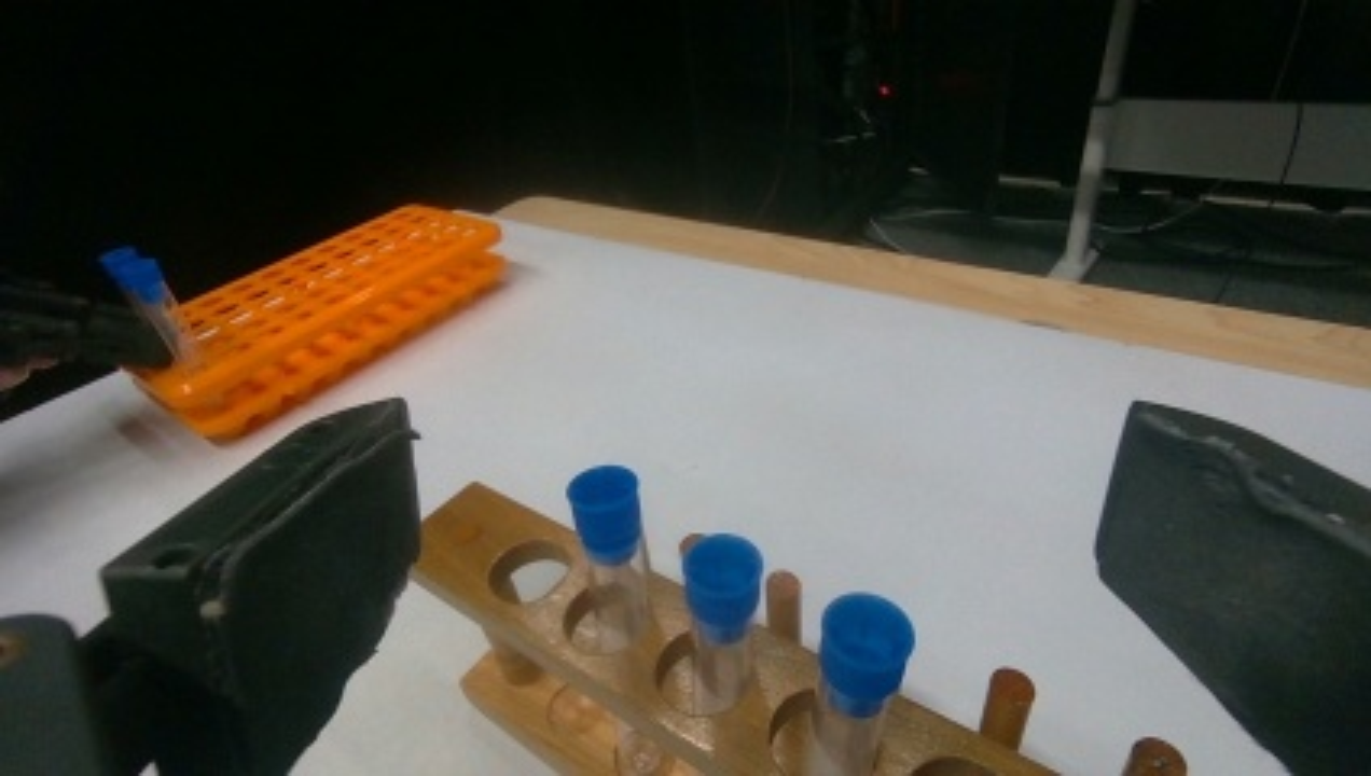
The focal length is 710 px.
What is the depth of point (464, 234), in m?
0.52
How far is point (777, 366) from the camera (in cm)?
41.0
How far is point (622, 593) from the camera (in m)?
0.17
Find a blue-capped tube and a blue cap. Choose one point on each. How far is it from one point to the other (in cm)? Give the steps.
Blue-capped tube: pixel (868, 628), depth ≈ 12.8 cm
Blue cap: pixel (722, 557), depth ≈ 14.4 cm
Gap across the image ≈ 2.7 cm
Depth gap = 14.4 − 12.8 = 1.6 cm
Total distance = √(gap across the image² + depth gap²) = √(2.7² + 1.6²) = 3.1 cm
